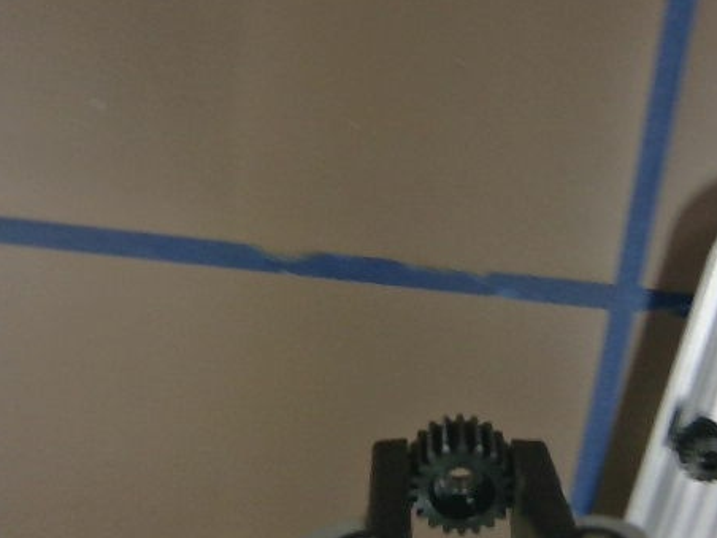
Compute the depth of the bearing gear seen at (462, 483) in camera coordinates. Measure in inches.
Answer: 5.4 inches
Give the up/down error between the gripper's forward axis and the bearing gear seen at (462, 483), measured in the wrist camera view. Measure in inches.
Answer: 0.4 inches up
